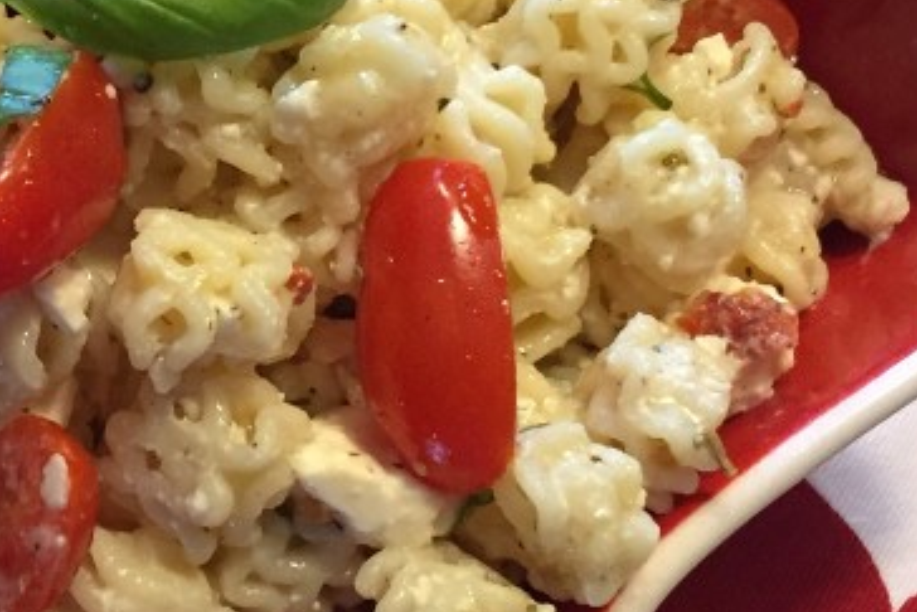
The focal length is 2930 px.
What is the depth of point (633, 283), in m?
0.296
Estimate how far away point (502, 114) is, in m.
0.283
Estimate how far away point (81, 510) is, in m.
0.280
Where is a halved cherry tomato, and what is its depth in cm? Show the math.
Pixel: (437, 326)
Edge pixels: (421, 157), (454, 492)
Size in the image = sqrt((454 - 421)^2 + (492 - 157)^2) = 337 px
Real size: about 3.2 cm
Distance = focal length * real size / size in the image = 2930 * 3.2 / 337 = 27.8 cm
